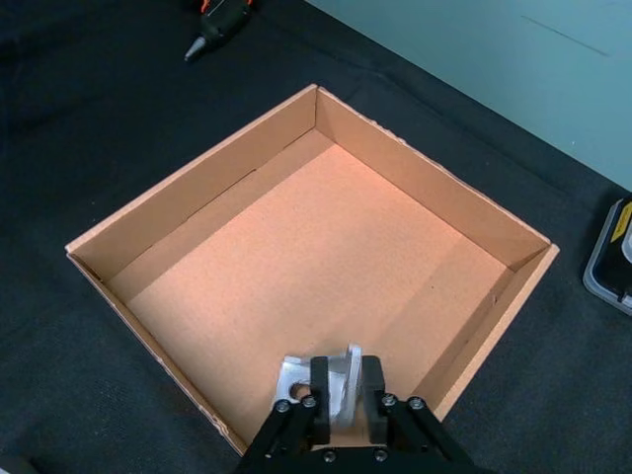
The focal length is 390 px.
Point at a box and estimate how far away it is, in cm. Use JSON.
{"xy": [312, 236], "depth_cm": 26.7}
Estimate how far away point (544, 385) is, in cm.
22.6
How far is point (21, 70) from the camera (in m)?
0.335
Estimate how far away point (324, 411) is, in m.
0.133
